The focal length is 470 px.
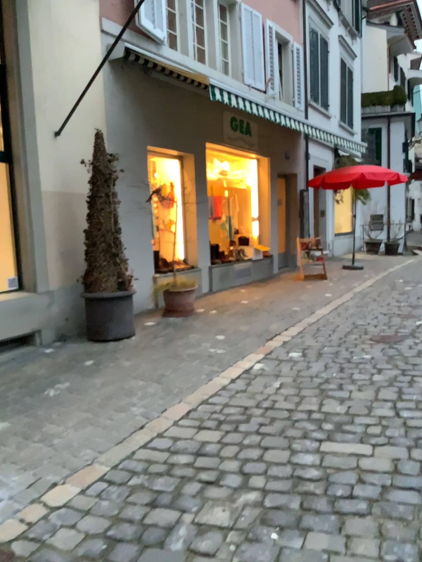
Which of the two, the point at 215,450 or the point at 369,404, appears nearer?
the point at 215,450

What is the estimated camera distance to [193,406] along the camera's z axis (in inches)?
132

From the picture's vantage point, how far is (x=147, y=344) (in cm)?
475

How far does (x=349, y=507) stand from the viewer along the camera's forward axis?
2.07 meters

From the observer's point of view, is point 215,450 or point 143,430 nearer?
point 215,450

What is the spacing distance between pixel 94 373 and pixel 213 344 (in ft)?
4.12

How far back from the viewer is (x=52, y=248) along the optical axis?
4.98 m

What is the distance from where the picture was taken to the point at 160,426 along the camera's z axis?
3.07 metres

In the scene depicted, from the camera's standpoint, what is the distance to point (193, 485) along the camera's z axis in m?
2.38

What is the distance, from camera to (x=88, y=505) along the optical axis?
2.28 metres

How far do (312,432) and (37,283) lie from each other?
325cm

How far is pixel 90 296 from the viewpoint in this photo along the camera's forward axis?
4.91 m

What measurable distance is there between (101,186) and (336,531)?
3.91 metres

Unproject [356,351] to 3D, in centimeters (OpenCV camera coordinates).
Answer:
(133, 70, 429)

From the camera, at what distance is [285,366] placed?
13.3 ft

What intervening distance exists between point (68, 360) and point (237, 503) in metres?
2.61

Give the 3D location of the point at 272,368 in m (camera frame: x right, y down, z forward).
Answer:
(0.53, 0.80, 4.02)

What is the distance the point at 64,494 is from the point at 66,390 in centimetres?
134

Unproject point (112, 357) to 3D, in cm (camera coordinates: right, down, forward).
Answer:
(-91, 77, 439)

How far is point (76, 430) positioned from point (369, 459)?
1.77 meters
